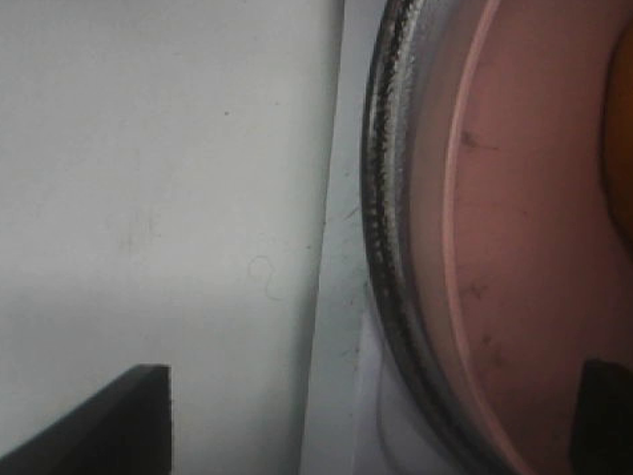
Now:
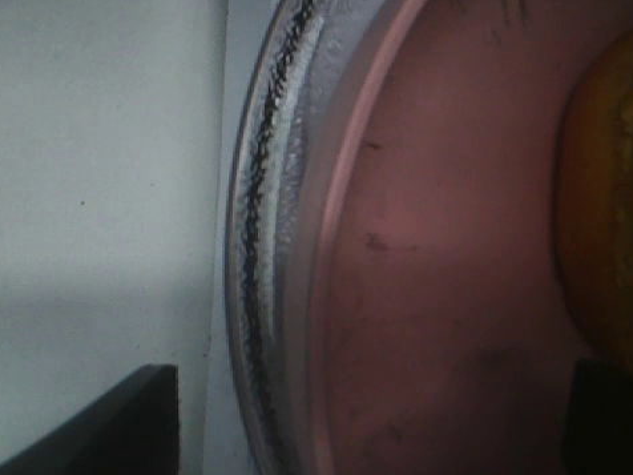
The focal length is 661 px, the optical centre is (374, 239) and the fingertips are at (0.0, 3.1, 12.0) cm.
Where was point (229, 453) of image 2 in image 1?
[345, 302]
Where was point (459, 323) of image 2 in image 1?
[527, 214]
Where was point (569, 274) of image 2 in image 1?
[614, 179]
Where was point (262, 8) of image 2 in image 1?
out of view
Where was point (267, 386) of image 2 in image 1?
[388, 246]
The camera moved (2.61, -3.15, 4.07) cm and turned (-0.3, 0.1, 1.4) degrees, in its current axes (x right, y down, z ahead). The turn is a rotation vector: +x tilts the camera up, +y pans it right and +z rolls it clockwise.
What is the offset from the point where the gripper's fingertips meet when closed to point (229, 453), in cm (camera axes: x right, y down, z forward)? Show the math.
In image 1: (345, 302)
Lens distortion: small
Without the rotation = (345, 302) rotated by (0.3, -0.1, -1.4) degrees = (345, 299)
Disparity in y = 299 - 453 = -154 px
Pixels from centre = 299 - 239 = 60 px
Depth = (focal length * move down - pixels from centre * move ahead) / disparity = (661 * (-3.15) - 60 * 4.07) / (-154) = (-2082.15 - 244.2) / (-154) = -2326.35 / (-154) = 15.1 cm
Right of the camera = (x - centre x) * depth / focal length = (229 - 374) * 15.1 / 661 = -3.3 cm
Down from the camera = (y - centre y) * depth / focal length = (453 - 239) * 15.1 / 661 = 4.9 cm
From the fingertips = (right, down, depth) - fingertips = (-3.3, 4.9, 15.1) - (0.0, 3.1, 12.0) = (-3.3, 1.8, 3.1) cm
Between the fingers? no
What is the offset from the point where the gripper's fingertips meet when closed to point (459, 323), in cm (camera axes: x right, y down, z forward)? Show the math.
In image 1: (527, 214)
Lens distortion: small
Without the rotation = (527, 214) rotated by (0.3, -0.1, -1.4) degrees = (525, 207)
Disparity in y = 207 - 323 = -116 px
Pixels from centre = 207 - 239 = -32 px
Depth = (focal length * move down - pixels from centre * move ahead) / disparity = (661 * (-3.15) - (-32) * 4.07) / (-116) = (-2082.15 - (-130.24)) / (-116) = -1951.91 / (-116) = 16.8 cm
Right of the camera = (x - centre x) * depth / focal length = (459 - 374) * 16.8 / 661 = 2.2 cm
Down from the camera = (y - centre y) * depth / focal length = (323 - 239) * 16.8 / 661 = 2.1 cm
From the fingertips = (right, down, depth) - fingertips = (2.2, 2.1, 16.8) - (0.0, 3.1, 12.0) = (2.2, -1.0, 4.8) cm
Between the fingers? no
